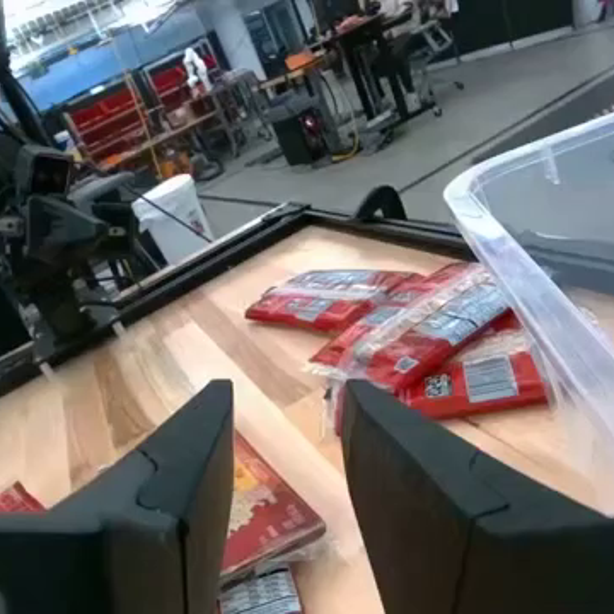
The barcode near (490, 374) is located 27.4 cm from the end effector's fingertips.
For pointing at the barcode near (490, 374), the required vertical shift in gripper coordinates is down.
